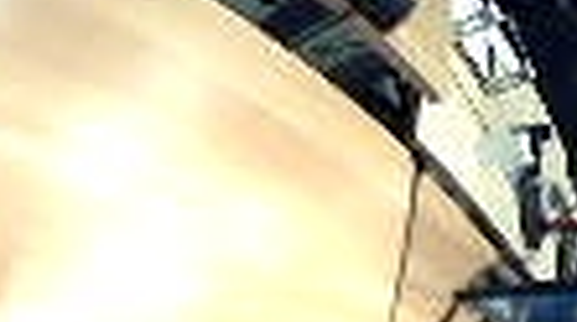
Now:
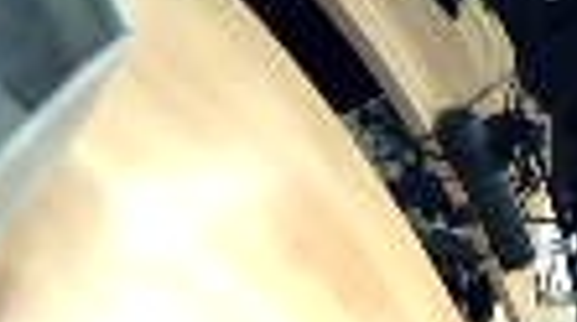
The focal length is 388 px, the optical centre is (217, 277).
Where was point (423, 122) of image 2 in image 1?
out of view
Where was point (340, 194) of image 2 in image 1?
out of view
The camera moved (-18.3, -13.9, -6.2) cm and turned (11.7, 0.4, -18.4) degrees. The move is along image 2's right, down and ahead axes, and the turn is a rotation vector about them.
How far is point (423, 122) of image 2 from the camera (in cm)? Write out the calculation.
Same point in image 1: out of view, so can't triangulate
Depth by eye ≈ 45.3 cm
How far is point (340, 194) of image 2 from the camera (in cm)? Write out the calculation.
Same point in image 1: out of view, so can't triangulate
Depth by eye ≈ 45.4 cm
